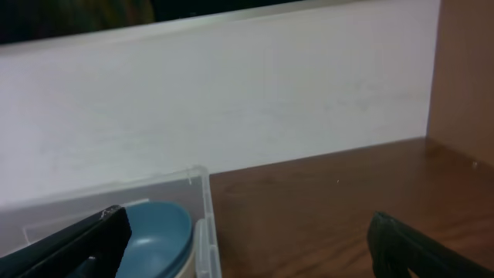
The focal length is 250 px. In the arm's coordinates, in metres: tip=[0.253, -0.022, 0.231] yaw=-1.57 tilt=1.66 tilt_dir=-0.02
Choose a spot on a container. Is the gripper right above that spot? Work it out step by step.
Container: at (186, 185)
Going straight down, the gripper lands: below the picture
Gap right in the picture ≈ -0.120 m
Gap up in the picture ≈ 0.277 m
Picture right, in the arm's axes = (cos(yaw), sin(yaw)) = (cos(-1.57), sin(-1.57)) = (0.001, -1.000)
Picture up, in the arm's axes = (-sin(yaw), cos(yaw)) = (1.000, 0.001)
Move = gap right × picture right + gap up × picture up = -0.120 × (0.001, -1.000) + 0.277 × (1.000, 0.001) = (0.277, 0.120) m
Goal = tip + move = (0.253, -0.022) + (0.277, 0.120) = (0.530, 0.098) m
Distance to move = √(0.277² + 0.120²) = 0.302 m
Lined up (within 0.02 m)? 0.302 ≥ 0.02, so no
